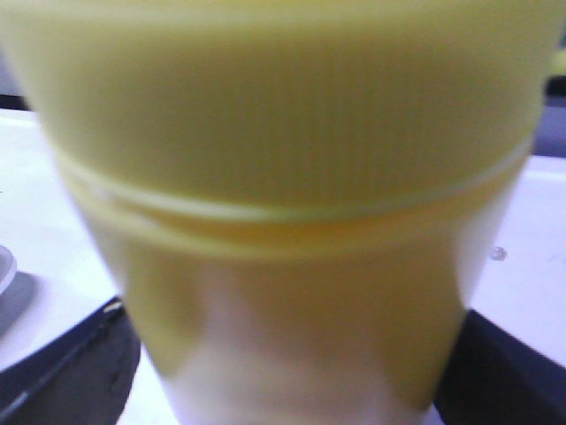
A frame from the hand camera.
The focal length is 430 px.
Find the distance between pixel (528, 307) and the camera. Give it in cm.
Pixel (528, 307) sits about 20.3 cm away.
Please tell me the depth of pixel (138, 204) as seen from the camera. Give it in cm.
Somewhere near 10.6 cm.
From where this photo was taken, how far away is pixel (204, 212) in cm?
Around 9.0 cm.
Tell me the distance between the camera and pixel (147, 73). Give it in cm.
About 10.1 cm.
Tell me the distance from the viewpoint to pixel (132, 19). Give it in cm.
That's 10.4 cm.
Depth of pixel (318, 76) from the viewer in cm?
It's about 9.7 cm away.
